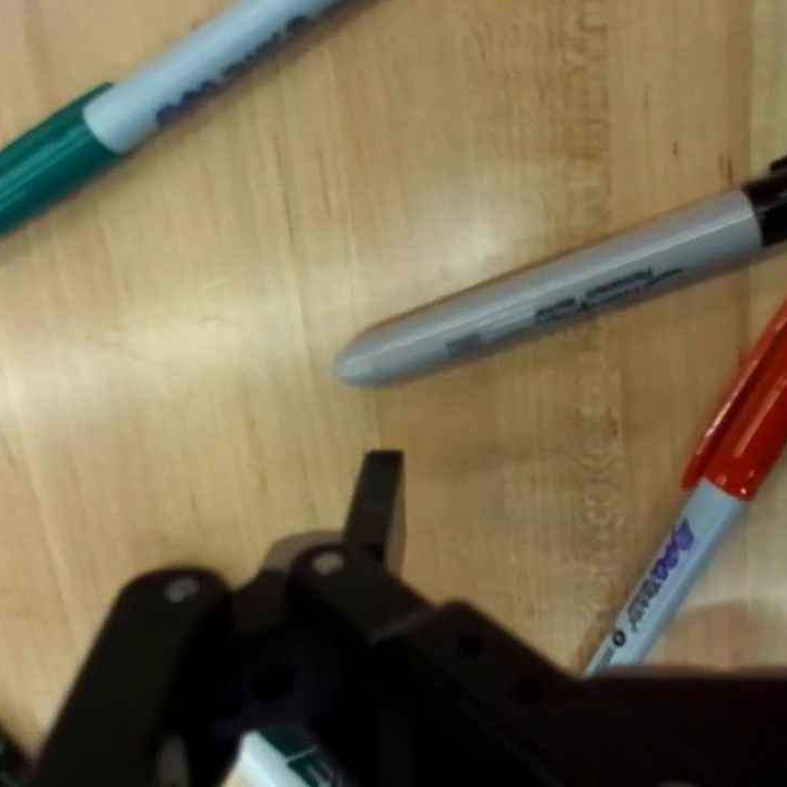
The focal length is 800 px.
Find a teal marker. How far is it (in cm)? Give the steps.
Location: (115, 116)
Opposite edges: (92, 89), (132, 149)
Apparent span = sqrt((132 - 92)^2 + (149 - 89)^2) = 72 px
Actual span: about 1.3 cm
Depth = focal length * actual span / apparent span = 800 * 1.3 / 72 = 14.4 cm
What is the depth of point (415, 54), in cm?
15.0
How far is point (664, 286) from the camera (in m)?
0.15
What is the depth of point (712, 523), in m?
0.17
